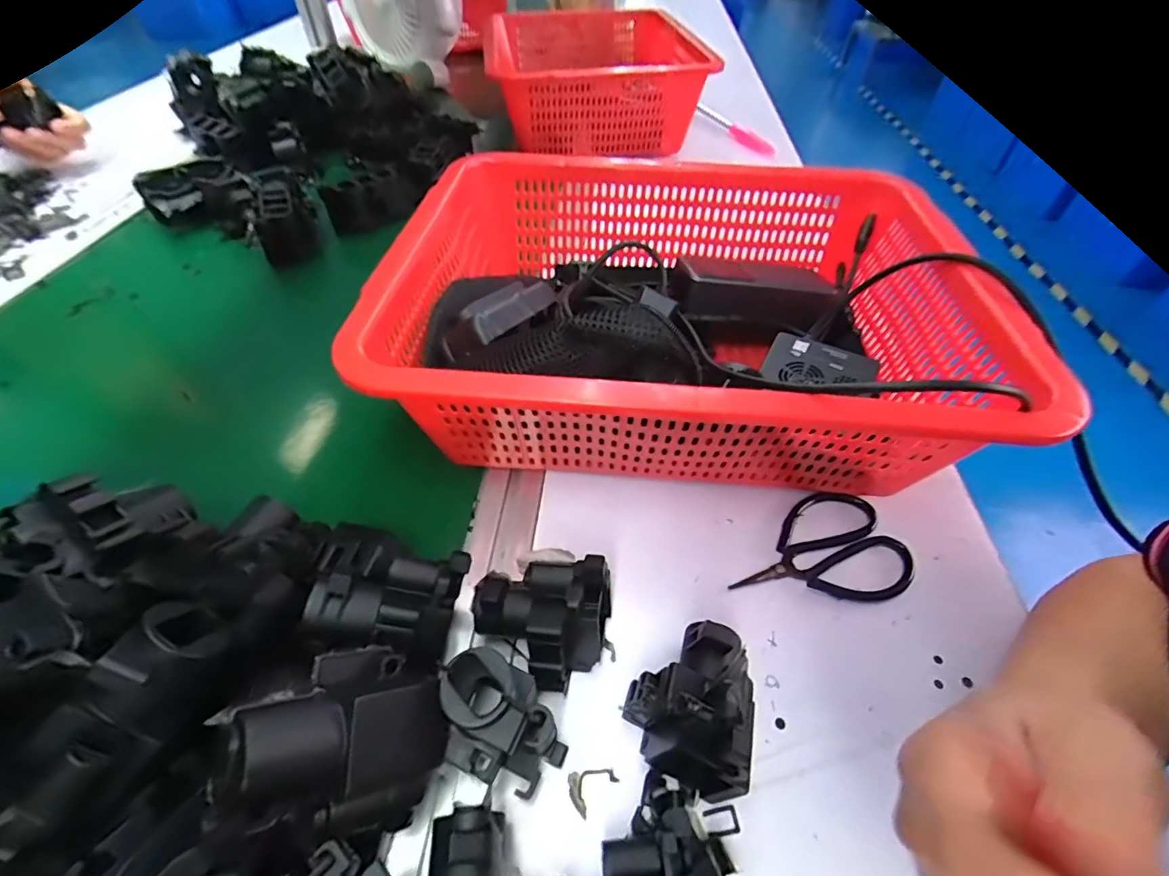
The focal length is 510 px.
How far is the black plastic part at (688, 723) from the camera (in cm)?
24.2
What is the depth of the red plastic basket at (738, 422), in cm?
37.7
